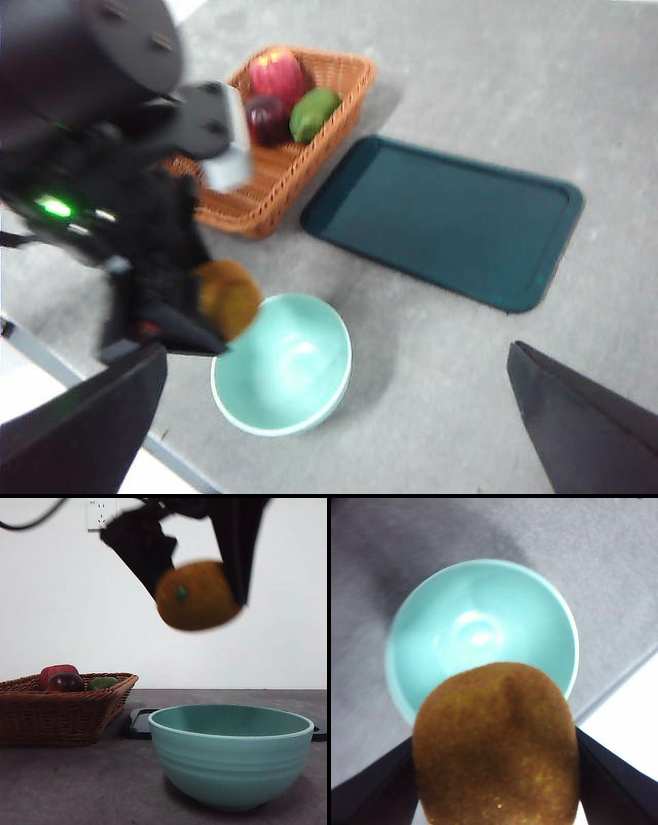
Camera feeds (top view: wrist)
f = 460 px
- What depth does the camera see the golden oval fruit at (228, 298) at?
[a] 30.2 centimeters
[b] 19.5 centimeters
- [a] 30.2 centimeters
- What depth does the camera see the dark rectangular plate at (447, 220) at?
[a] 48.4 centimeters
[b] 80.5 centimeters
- [a] 48.4 centimeters
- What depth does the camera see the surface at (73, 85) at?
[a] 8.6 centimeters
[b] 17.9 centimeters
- [b] 17.9 centimeters
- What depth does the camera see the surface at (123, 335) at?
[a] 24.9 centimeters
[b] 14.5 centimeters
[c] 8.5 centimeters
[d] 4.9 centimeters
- [a] 24.9 centimeters
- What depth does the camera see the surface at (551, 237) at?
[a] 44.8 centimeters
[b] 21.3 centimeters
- [a] 44.8 centimeters
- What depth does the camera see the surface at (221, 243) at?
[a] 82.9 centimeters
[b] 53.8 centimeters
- [b] 53.8 centimeters
